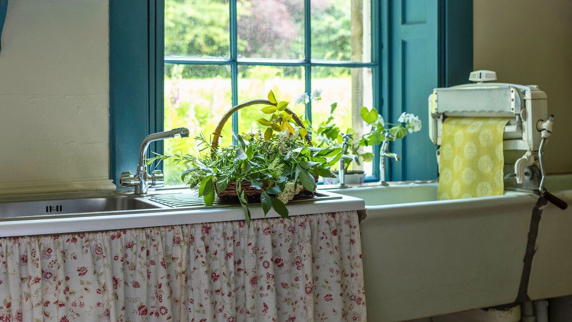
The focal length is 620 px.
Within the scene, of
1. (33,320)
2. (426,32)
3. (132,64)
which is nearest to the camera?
(33,320)

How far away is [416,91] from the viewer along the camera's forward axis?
287cm

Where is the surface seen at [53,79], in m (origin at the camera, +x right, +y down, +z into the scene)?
(-0.80, -0.28, 2.12)

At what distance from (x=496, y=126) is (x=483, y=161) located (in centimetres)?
14

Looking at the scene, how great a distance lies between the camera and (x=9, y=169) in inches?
81.6

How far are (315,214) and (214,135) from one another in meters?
0.48

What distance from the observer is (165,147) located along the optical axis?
249 centimetres

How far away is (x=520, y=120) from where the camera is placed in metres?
2.30

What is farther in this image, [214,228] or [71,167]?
[71,167]

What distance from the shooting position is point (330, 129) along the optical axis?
2.57 m

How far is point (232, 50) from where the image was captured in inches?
102

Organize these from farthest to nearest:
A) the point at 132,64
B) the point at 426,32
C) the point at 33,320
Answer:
the point at 426,32, the point at 132,64, the point at 33,320

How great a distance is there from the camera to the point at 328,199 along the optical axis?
194 cm

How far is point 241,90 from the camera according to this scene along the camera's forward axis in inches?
104

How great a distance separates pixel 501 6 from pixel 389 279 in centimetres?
156

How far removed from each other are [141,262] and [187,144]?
1021 millimetres

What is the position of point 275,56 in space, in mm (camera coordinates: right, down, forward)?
(-48, -461, 2715)

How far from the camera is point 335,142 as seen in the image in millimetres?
2635

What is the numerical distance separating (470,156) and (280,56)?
3.02 feet

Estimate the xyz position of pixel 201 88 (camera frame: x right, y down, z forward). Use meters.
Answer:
(-0.35, -0.30, 2.56)

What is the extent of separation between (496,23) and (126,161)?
5.92 ft

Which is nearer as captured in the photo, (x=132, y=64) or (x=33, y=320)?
(x=33, y=320)

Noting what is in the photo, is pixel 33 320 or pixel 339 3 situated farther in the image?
pixel 339 3
